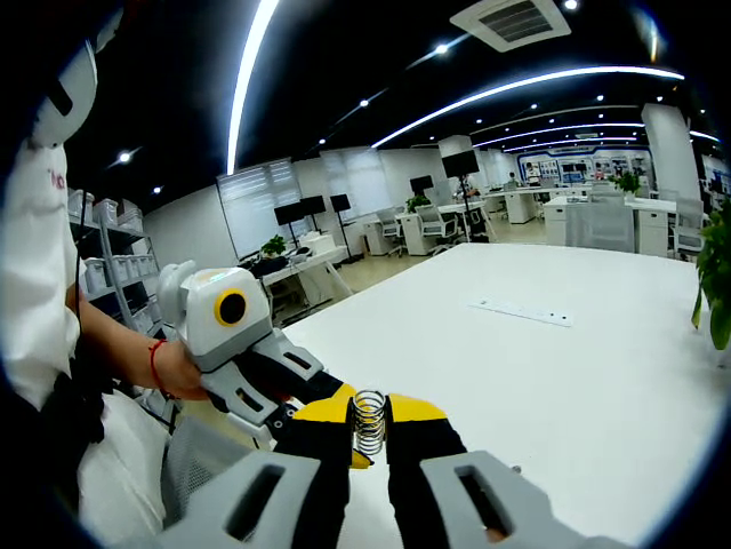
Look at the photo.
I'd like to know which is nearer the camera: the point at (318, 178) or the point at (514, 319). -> The point at (514, 319)
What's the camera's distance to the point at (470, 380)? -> 36.3 cm
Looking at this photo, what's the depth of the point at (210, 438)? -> 23.0 cm
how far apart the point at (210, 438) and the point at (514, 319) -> 62.3 cm
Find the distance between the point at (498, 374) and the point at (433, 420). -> 35.1 cm
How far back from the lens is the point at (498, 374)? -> 34.9 cm
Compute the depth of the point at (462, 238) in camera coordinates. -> 389.4 cm
